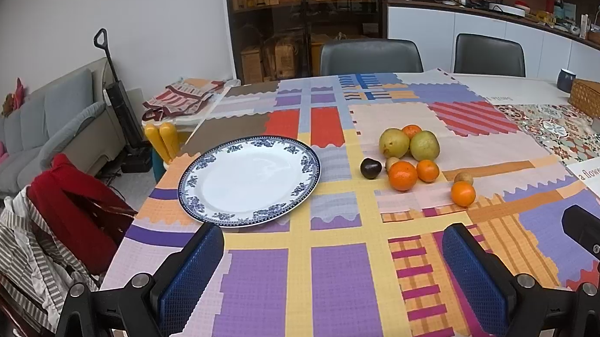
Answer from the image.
To set a sponge in the same half of the image as the orange seen at (x=401, y=174), should the robot put it in the left or right half? Answer: Right
Should a planner that only sees the left half of the picture be able to grasp the orange seen at (x=401, y=174)? Answer: No
